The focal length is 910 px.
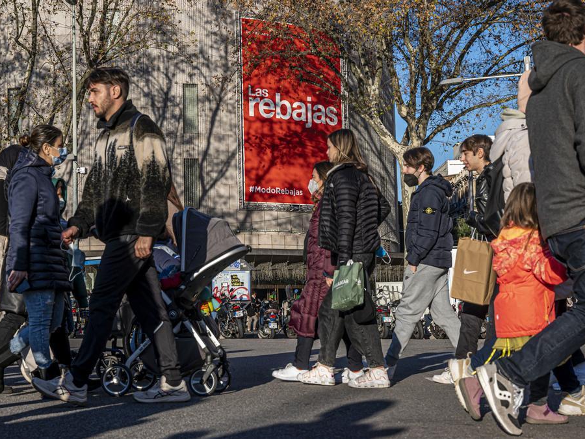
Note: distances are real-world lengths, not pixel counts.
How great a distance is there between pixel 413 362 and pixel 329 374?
314cm

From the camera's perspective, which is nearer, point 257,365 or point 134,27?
point 257,365

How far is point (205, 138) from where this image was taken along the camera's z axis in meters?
39.2

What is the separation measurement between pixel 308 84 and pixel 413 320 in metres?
31.1

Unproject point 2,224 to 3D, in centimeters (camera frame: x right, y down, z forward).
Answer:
(-223, 3, 701)

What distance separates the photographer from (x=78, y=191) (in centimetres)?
3632

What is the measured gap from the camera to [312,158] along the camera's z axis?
38.2m

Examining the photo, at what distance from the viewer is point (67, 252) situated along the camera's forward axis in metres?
6.67

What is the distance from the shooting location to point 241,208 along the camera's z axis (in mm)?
38816

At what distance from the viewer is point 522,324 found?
4912mm

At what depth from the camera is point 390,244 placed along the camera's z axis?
43.2 metres

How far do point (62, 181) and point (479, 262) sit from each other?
322cm

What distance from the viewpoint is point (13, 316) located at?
6679 millimetres

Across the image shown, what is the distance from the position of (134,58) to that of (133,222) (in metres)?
33.8

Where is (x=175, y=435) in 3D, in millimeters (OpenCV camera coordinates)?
(-571, 1056, 4470)

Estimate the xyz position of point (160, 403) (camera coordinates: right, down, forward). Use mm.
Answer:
(-868, 1207, 5993)

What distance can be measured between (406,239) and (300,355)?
171 cm

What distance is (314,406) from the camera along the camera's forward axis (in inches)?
223

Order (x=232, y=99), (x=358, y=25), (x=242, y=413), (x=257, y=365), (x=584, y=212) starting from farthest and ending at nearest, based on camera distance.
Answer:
(x=232, y=99), (x=358, y=25), (x=257, y=365), (x=242, y=413), (x=584, y=212)

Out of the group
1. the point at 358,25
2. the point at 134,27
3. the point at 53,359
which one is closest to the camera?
the point at 53,359

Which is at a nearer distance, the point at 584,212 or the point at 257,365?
the point at 584,212

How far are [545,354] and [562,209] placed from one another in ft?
2.34
